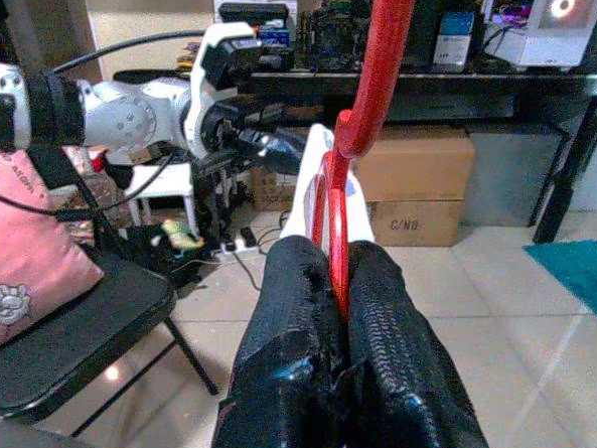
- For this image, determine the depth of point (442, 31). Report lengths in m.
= 1.295
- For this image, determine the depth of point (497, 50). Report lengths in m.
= 1.321
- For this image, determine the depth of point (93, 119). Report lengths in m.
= 0.344
